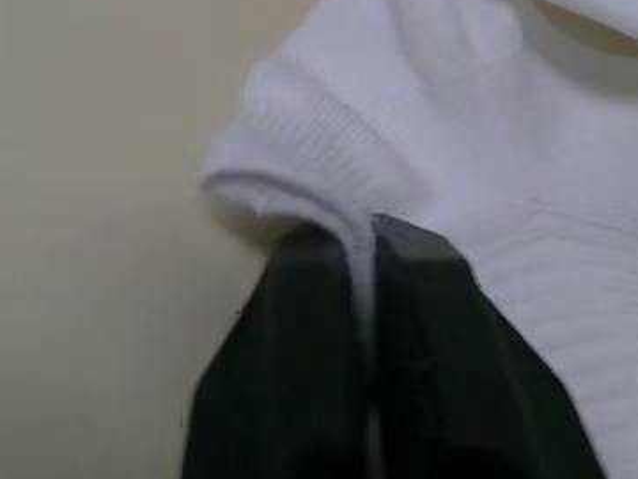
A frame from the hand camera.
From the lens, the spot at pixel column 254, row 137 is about 10 cm away.
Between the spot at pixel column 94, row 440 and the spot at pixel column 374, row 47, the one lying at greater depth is the spot at pixel column 374, row 47.
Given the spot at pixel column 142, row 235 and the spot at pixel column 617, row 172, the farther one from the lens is the spot at pixel column 617, row 172.
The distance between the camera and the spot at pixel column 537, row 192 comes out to 11 cm.
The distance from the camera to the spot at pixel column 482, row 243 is 10 cm.
